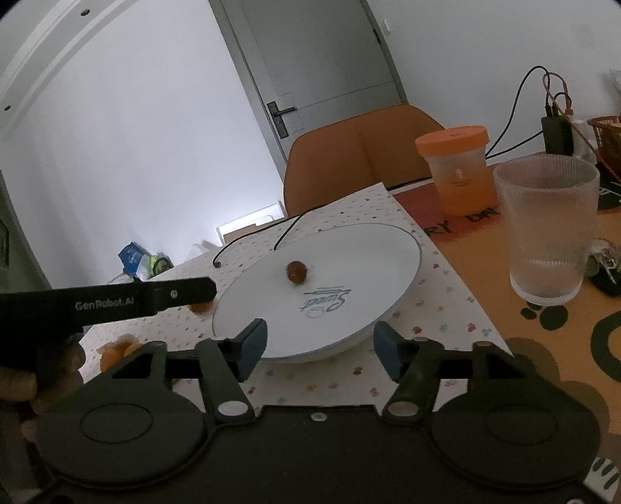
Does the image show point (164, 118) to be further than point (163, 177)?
No

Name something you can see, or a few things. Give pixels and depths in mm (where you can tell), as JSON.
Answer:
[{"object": "ribbed frosted glass", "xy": [545, 229]}, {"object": "small brown round fruit", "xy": [296, 271], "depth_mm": 319}]

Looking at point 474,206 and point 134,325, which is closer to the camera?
point 474,206

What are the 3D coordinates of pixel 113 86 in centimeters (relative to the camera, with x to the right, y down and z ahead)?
(-143.3, -119.2, 136.8)

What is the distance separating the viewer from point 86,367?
34.0 centimetres

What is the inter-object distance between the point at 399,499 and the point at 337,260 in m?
0.299

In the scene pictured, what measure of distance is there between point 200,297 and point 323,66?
1.680m

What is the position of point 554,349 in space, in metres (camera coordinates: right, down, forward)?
(0.157, 0.062, 0.138)

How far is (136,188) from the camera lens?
169.1cm

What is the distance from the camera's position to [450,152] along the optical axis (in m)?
0.304

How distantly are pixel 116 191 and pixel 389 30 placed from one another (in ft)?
6.778

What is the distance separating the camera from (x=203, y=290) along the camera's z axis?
0.174m

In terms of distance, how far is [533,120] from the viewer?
579 mm

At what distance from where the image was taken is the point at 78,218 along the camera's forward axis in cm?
174.1

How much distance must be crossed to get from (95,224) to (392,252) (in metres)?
2.388

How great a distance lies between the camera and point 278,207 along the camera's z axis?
5.807ft

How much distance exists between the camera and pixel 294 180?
0.712m

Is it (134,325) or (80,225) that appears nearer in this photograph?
(134,325)
